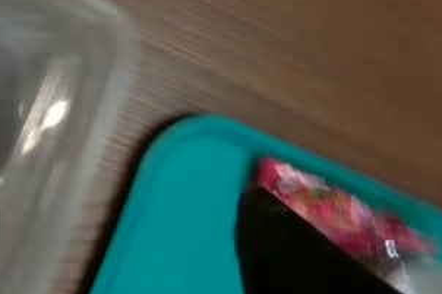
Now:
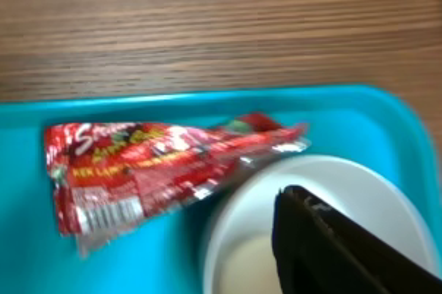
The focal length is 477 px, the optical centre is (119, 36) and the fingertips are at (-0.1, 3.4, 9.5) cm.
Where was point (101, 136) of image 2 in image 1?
[304, 187]
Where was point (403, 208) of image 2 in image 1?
out of view
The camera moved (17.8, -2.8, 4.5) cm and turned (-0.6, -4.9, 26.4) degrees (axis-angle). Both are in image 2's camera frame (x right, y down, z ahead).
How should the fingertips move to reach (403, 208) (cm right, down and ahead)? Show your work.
Match in image 1: out of view, so can't triangulate
Depth by eye ≈ 24.0 cm
Right of the camera = (x − centre x) × depth / focal length = (403 − 119) × 24.0 / 477 = 14.3 cm
Down from the camera = (y − centre y) × depth / focal length = (208 − 36) × 24.0 / 477 = 8.7 cm
From the fingertips = (right, down, depth) − fingertips = (14.3, 8.7, 24.0) − (-0.1, 3.4, 9.5) = (14.4, 5.3, 14.5) cm
Is that point where the fingertips would close? no
